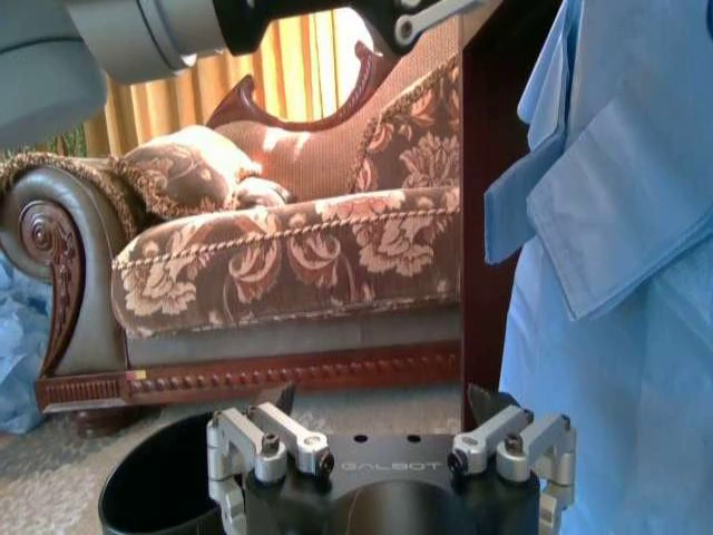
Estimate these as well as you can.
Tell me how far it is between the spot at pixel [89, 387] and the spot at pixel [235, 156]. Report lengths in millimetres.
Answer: 837
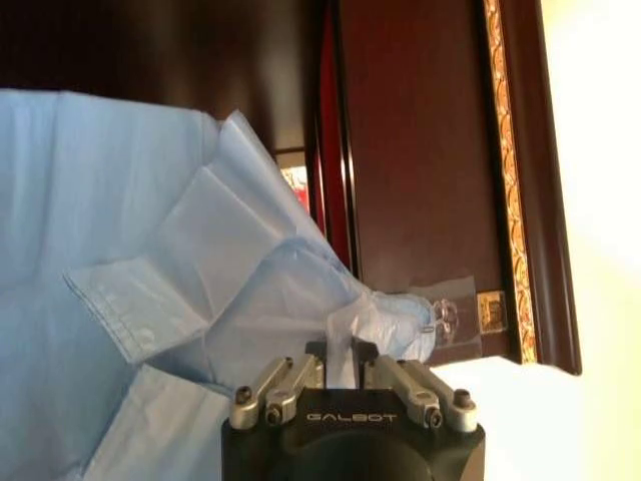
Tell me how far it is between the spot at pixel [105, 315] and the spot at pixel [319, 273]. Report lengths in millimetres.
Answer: 141
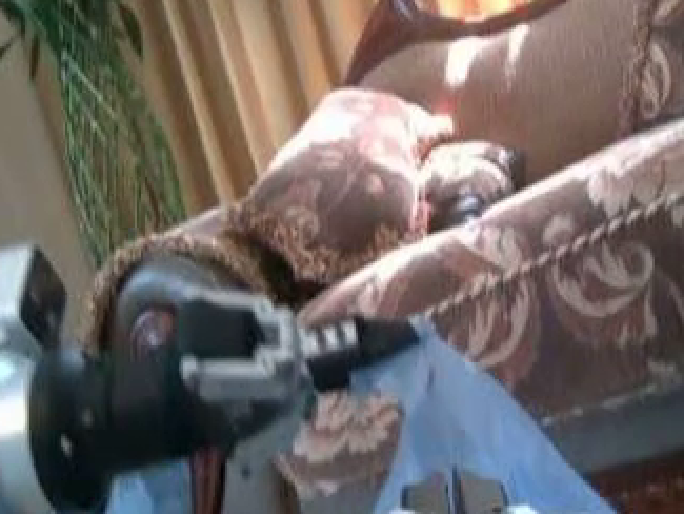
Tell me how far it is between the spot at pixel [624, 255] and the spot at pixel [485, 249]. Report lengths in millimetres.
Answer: 188
